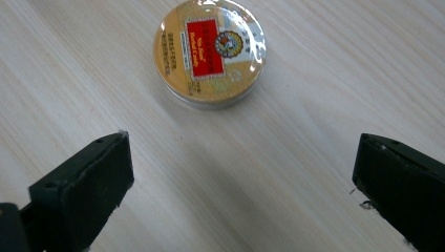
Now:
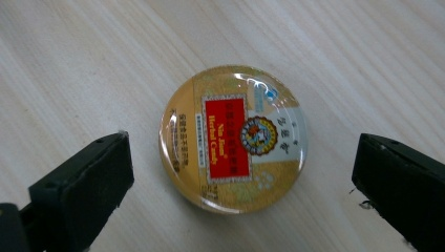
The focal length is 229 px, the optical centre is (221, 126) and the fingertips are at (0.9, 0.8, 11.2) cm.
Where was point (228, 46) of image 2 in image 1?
out of view
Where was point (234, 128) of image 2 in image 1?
[209, 40]
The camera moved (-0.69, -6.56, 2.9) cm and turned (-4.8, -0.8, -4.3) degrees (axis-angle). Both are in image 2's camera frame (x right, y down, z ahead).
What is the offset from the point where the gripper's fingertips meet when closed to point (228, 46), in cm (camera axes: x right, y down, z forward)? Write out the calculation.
Same point in image 1: out of view, so can't triangulate
Depth by eye ≈ 13.0 cm
Right of the camera = (x - centre x) * depth / focal length = (228 - 221) * 13.0 / 229 = 0.4 cm
Down from the camera = (y - centre y) * depth / focal length = (46 - 126) * 13.0 / 229 = -4.5 cm
Offset = (right, down, depth) - fingertips = (0.4, -4.5, 13.0) - (0.9, 0.8, 11.2) = (-0.5, -5.3, 1.8) cm
Between the fingers? no
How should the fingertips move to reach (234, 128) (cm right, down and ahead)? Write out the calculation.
Same point in image 1: (209, 40)
Lens distortion: small
Corrected for the turn = (209, 40) rotated by (4.8, 0.8, 4.3) degrees = (219, 17)
Shift in y = 17 - 128 = -111 px
Pixels from centre = 17 - 126 = -109 px
Depth = (focal length * move down - pixels from centre * move ahead) / shift = (229 * (-6.56) - (-109) * 2.9) / (-111) = (-1502.24 - (-316.1)) / (-111) = -1186.14 / (-111) = 10.7 cm
Right of the camera = (x - centre x) * depth / focal length = (234 - 221) * 10.7 / 229 = 0.6 cm
Down from the camera = (y - centre y) * depth / focal length = (128 - 126) * 10.7 / 229 = 0.1 cm
Offset = (right, down, depth) - fingertips = (0.6, 0.1, 10.7) - (0.9, 0.8, 11.2) = (-0.3, -0.7, -0.5) cm
Between the fingers? yes
